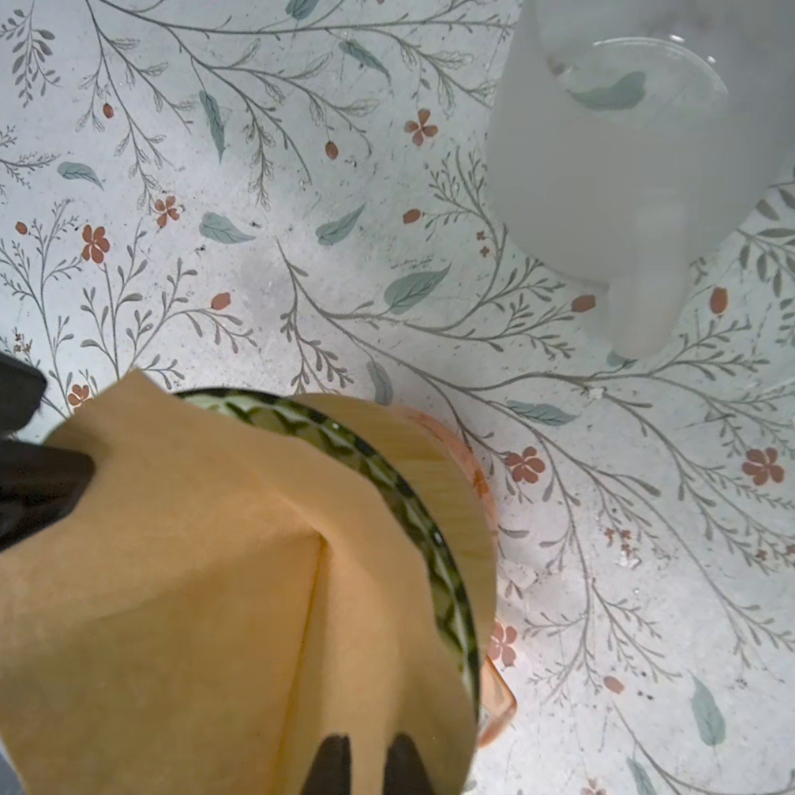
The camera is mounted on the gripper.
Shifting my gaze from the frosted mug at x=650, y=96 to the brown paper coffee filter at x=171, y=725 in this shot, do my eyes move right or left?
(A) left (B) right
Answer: A
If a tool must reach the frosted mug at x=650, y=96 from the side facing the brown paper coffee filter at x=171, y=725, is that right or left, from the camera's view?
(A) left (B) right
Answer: A
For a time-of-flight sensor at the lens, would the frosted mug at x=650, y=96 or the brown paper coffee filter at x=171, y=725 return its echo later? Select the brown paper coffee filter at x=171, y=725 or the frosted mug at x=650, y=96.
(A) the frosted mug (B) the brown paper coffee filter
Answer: A
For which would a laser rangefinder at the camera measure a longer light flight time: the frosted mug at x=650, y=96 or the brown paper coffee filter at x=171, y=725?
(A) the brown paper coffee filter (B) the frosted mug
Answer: B
